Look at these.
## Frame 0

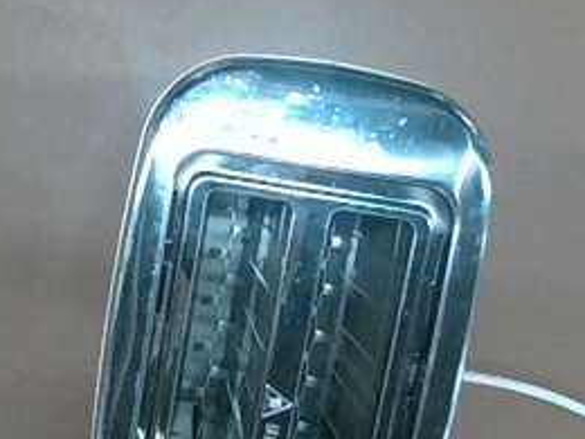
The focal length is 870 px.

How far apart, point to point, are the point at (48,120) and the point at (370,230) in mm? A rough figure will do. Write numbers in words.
two hundred twenty-seven millimetres
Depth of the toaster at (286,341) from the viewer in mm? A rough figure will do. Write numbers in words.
three hundred seventy-one millimetres
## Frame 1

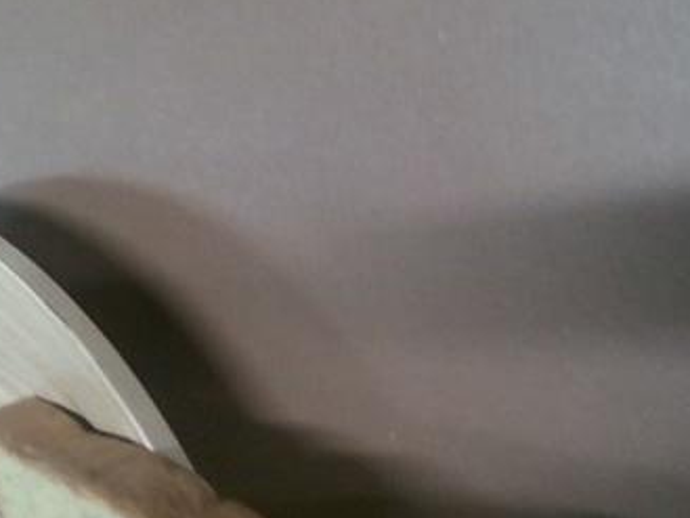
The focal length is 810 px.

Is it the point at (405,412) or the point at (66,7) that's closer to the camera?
the point at (405,412)
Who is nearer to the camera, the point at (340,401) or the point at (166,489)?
the point at (166,489)
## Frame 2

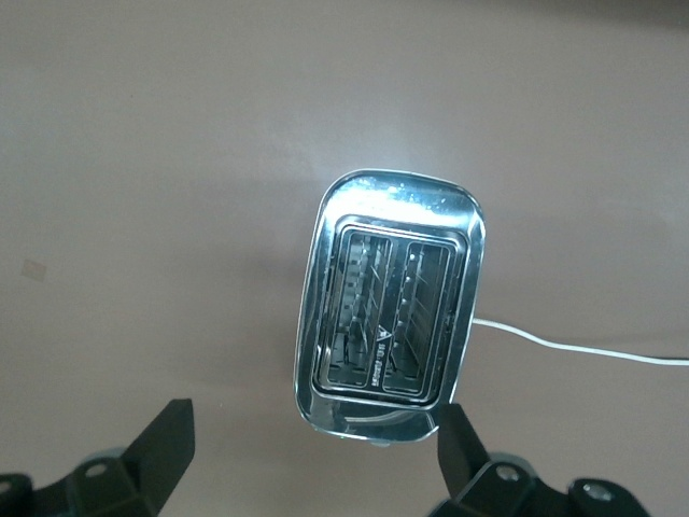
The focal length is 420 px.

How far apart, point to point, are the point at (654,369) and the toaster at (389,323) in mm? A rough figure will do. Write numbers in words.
four hundred fifty-one millimetres
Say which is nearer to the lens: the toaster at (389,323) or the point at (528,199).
the toaster at (389,323)
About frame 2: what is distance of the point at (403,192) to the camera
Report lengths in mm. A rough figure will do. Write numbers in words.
three hundred sixty millimetres
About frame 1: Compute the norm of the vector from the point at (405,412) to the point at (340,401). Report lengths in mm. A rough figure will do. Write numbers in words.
nineteen millimetres
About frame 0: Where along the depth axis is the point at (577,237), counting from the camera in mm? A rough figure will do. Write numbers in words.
five hundred seventy-four millimetres
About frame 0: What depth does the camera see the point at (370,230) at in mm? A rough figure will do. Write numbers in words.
four hundred thirteen millimetres
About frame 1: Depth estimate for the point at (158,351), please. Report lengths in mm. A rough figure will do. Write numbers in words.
two hundred thirty-seven millimetres
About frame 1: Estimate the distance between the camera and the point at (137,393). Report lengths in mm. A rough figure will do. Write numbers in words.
one hundred eighty-nine millimetres
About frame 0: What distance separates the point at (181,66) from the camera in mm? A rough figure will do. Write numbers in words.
five hundred thirty-three millimetres
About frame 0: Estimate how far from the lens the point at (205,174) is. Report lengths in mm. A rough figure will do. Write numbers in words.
three hundred fifty-eight millimetres
